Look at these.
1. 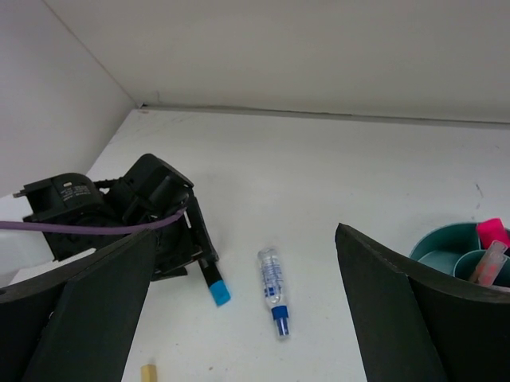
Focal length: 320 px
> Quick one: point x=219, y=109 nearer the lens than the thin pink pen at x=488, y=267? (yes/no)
no
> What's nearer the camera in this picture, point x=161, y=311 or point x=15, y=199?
point x=15, y=199
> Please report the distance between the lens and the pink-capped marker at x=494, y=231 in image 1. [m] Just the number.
0.334
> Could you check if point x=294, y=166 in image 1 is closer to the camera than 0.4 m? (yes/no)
no
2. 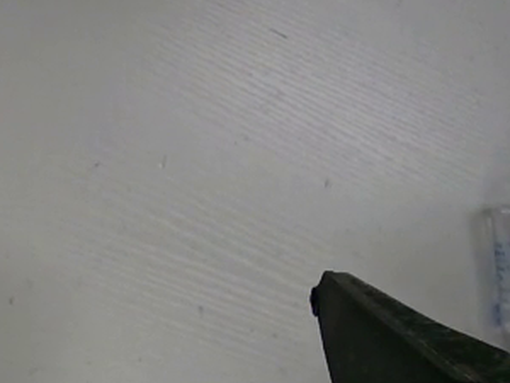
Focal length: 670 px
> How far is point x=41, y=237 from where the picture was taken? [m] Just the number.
0.320
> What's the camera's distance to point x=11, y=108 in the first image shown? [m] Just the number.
0.664
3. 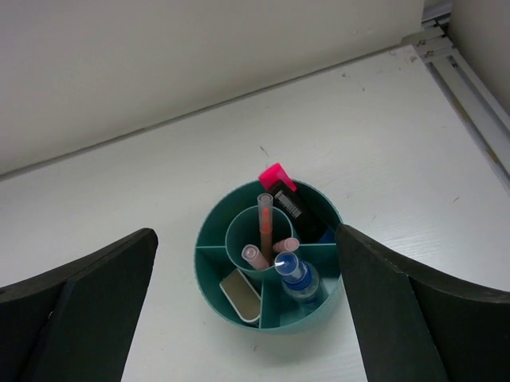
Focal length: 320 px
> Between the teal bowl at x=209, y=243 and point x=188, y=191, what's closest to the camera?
teal bowl at x=209, y=243
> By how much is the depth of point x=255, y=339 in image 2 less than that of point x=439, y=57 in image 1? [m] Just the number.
0.108
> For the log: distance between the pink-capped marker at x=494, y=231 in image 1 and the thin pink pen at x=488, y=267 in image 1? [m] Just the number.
0.051
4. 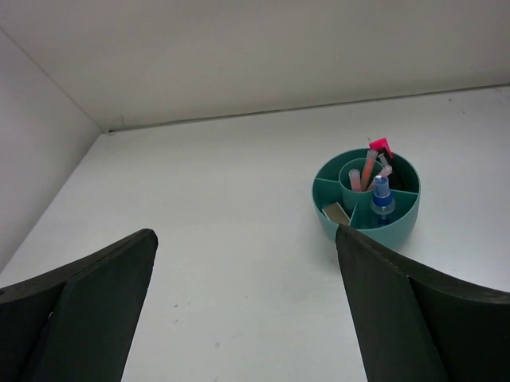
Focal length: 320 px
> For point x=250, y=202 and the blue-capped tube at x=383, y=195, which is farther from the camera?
point x=250, y=202
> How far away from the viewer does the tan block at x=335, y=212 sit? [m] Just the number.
0.472
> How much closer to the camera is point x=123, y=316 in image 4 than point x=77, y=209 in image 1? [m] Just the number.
0.190
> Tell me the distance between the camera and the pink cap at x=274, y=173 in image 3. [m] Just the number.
0.302
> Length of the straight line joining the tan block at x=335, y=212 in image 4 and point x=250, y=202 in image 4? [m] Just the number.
0.203
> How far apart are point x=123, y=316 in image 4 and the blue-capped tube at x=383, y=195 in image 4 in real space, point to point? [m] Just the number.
0.339
